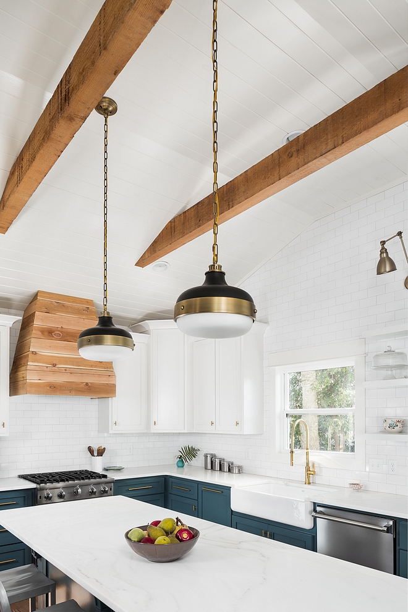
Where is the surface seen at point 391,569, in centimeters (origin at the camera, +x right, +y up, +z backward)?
(124, -174, -324)

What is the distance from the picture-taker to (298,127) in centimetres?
351

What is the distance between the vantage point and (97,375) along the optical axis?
5.18 metres

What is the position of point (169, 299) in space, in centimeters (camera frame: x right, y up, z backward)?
(-40, 8, -571)

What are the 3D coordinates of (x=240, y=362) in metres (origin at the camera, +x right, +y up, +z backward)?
(0.38, -0.59, -5.14)

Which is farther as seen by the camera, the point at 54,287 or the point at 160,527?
the point at 54,287

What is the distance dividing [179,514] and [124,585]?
3.76ft

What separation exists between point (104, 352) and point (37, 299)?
2368 millimetres

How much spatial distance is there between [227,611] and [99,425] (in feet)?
13.5

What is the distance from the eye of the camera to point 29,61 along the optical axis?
2887 mm

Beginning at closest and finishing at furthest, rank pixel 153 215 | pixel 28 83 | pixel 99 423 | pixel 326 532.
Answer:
pixel 28 83 < pixel 326 532 < pixel 153 215 < pixel 99 423

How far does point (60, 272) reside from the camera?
4.83 m

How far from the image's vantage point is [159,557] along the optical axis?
6.97 ft

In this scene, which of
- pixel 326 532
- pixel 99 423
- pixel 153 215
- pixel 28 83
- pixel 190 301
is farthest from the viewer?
pixel 99 423

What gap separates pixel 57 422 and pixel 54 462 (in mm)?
424

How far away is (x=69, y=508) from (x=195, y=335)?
204cm

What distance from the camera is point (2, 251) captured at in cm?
438

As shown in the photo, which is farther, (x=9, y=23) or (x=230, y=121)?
(x=230, y=121)

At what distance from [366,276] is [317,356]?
886mm

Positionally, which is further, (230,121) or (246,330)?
(230,121)

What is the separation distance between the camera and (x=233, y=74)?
304 centimetres

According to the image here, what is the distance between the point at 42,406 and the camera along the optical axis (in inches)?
205

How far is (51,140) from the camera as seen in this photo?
288 cm
